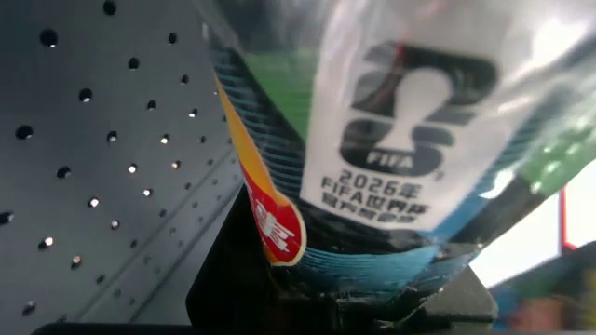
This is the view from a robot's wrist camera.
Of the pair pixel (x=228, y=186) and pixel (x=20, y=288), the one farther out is pixel (x=228, y=186).
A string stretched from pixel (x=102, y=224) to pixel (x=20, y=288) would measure 43 mm.
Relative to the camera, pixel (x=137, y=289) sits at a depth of 219 mm.
